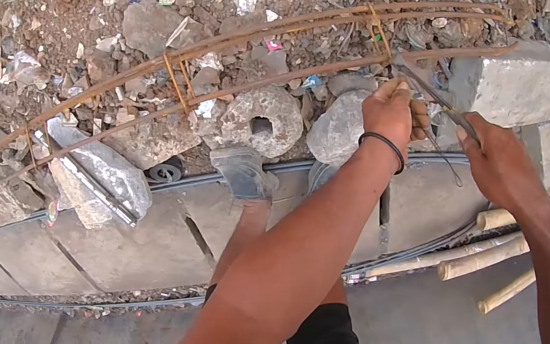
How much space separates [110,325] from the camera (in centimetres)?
128.4

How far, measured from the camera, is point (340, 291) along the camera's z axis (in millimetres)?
620

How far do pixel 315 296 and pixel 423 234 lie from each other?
0.922 meters

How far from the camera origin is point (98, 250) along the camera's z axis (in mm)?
990

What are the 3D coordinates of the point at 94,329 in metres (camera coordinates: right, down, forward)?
(-0.947, 0.831, 1.265)

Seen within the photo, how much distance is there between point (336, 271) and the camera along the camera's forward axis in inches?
11.38

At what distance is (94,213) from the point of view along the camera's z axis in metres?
0.662

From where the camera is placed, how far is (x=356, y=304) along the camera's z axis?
110.7 cm

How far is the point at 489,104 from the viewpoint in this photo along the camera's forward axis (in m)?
0.512

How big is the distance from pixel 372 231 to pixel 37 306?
192.9 centimetres

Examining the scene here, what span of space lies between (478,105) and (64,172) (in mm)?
901

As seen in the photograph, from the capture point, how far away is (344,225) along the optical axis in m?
0.290

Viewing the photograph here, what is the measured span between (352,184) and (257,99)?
1.021 feet

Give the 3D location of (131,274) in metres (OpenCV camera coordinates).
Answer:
(-0.581, 0.412, 1.102)

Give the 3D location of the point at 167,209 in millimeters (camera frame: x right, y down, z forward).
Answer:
(-328, 114, 897)

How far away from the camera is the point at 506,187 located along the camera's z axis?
0.795ft

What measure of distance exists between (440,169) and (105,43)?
91.0 centimetres

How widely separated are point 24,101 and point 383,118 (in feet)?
2.431
